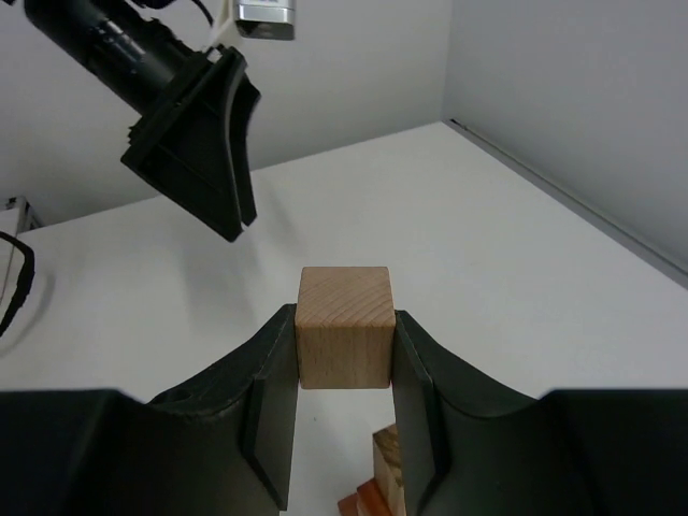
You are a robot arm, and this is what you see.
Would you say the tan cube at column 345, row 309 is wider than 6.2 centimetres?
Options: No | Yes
No

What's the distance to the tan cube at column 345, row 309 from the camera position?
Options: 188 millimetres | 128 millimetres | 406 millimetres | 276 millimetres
128 millimetres

